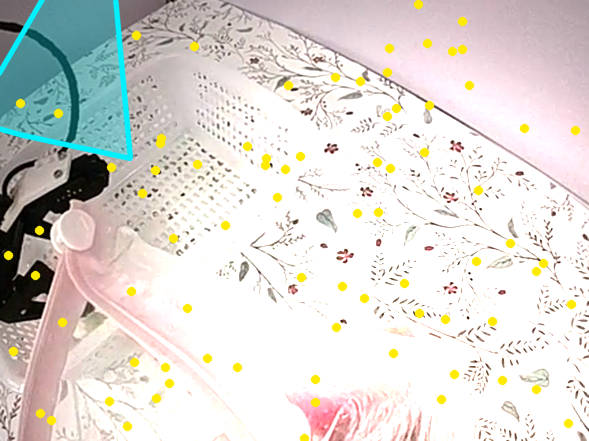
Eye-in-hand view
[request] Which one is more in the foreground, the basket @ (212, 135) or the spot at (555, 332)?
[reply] The spot at (555, 332) sits closer.
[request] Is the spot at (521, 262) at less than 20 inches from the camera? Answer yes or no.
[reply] Yes.
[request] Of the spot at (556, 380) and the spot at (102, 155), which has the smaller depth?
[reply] The spot at (556, 380), by the look of it.
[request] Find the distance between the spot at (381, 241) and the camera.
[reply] About 17.9 inches.
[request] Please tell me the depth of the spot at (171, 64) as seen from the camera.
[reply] Its depth is about 20.1 inches.
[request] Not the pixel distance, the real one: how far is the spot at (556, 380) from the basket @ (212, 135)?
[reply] Around 18.0 inches, point to point.
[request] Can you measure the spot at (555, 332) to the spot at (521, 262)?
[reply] I get 3.1 inches.
